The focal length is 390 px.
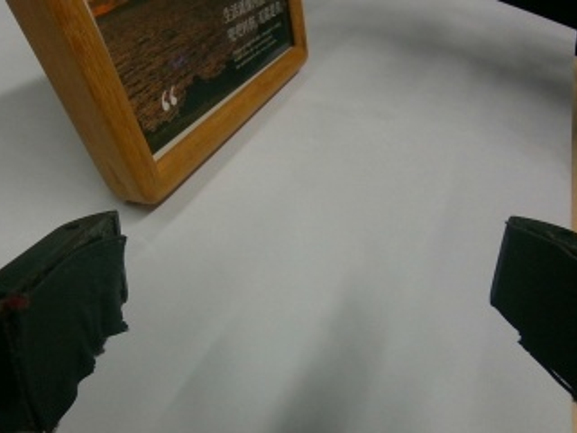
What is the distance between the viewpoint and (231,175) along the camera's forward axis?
0.19m

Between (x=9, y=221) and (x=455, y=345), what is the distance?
0.18m

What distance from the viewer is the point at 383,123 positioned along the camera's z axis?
0.821ft

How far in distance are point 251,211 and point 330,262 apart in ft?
0.14

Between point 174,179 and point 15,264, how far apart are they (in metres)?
0.11

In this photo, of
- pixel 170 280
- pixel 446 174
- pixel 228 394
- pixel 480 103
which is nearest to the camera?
pixel 228 394

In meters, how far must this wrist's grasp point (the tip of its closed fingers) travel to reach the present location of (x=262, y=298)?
0.05

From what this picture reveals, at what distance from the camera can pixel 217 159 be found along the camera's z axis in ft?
0.65

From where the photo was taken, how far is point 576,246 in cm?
7.4

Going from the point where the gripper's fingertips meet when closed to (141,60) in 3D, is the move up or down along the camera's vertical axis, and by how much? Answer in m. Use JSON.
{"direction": "up", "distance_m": 0.067}

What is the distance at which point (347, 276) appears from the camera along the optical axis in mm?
167

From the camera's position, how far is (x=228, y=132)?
198 millimetres

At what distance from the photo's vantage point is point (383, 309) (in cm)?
16.0

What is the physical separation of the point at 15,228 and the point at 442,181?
209mm

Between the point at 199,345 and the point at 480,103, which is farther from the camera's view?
the point at 480,103

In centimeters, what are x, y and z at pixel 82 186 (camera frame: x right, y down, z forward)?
(-9.1, -1.3, 16.8)

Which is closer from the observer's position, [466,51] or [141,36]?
[141,36]

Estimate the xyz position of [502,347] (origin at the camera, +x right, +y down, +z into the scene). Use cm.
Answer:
(8.6, 5.3, 16.0)

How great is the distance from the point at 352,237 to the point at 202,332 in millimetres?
81

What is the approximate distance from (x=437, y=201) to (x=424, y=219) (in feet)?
0.06

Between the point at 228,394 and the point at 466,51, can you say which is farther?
the point at 466,51

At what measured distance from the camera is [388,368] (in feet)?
0.47

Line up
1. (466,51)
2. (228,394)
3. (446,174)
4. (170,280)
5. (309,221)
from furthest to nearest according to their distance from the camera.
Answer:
1. (466,51)
2. (446,174)
3. (309,221)
4. (170,280)
5. (228,394)

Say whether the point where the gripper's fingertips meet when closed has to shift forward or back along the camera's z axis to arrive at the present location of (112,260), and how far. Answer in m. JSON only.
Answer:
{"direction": "back", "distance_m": 0.034}

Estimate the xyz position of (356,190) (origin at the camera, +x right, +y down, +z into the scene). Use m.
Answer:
(0.035, -0.013, 0.203)

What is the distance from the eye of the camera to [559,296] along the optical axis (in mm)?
75

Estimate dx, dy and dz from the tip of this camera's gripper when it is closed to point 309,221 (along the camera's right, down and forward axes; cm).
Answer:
(0.5, -0.5, 6.9)
